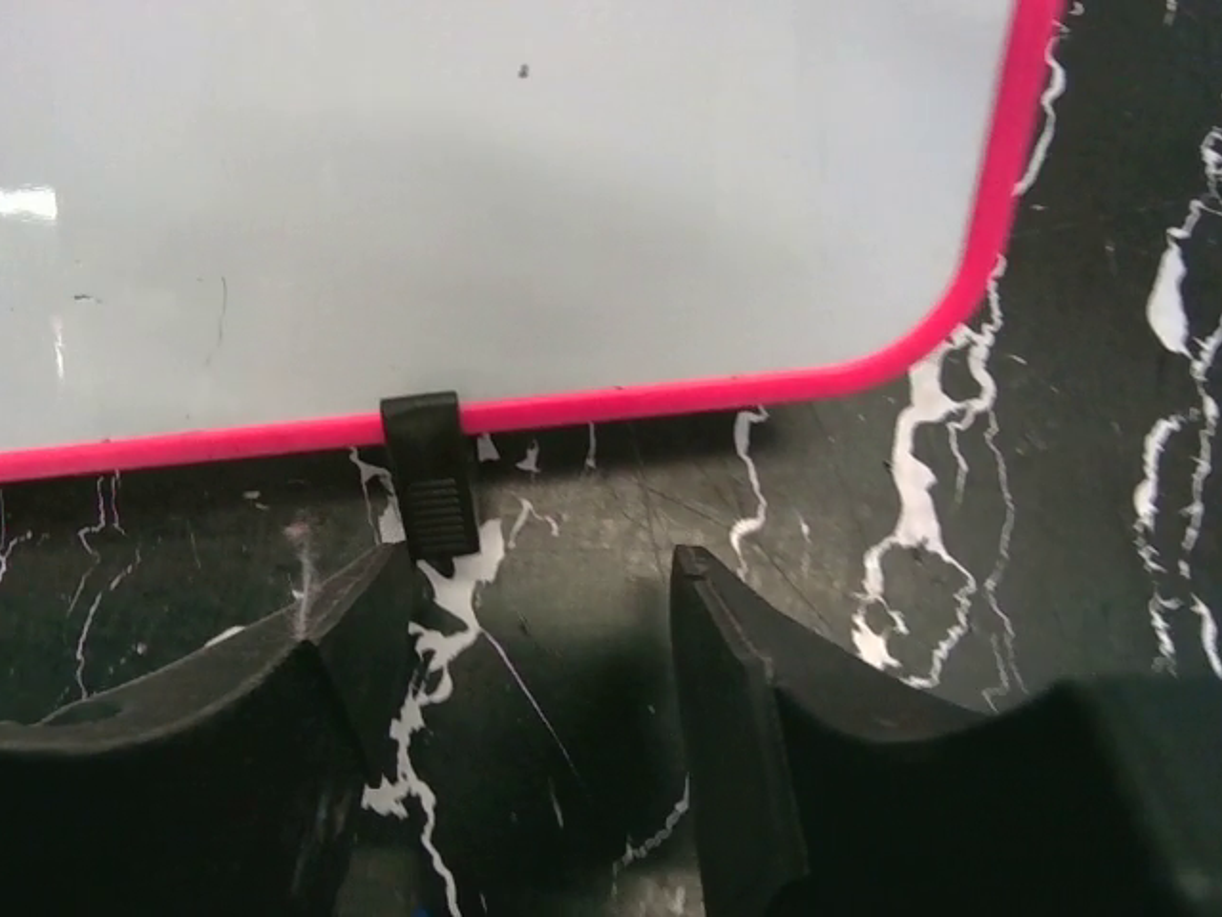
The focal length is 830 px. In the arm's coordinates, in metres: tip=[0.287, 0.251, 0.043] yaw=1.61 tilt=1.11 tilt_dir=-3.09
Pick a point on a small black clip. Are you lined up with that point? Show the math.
Small black clip: pixel (428, 459)
Spot straight below the gripper: (544, 580)
Offset right in the image ≈ -0.019 m
Offset up in the image ≈ 0.018 m
Image right, in the arm's axes = (cos(yaw), sin(yaw)) = (cos(1.61), sin(1.61)) = (-0.039, 0.999)
Image up, in the arm's axes = (-sin(yaw), cos(yaw)) = (-0.999, -0.039)
Move = offset right · image right + offset up · image up = -0.019 · (-0.039, 0.999) + 0.018 · (-0.999, -0.039) = (-0.017, -0.020) m
New position = tip + move = (0.287, 0.251) + (-0.017, -0.020) = (0.270, 0.231) m
Length of the move = √((-0.017)² + (-0.020)²) = 0.026 m
Lined up (within 0.02 m)? 0.026 ≥ 0.02, so no
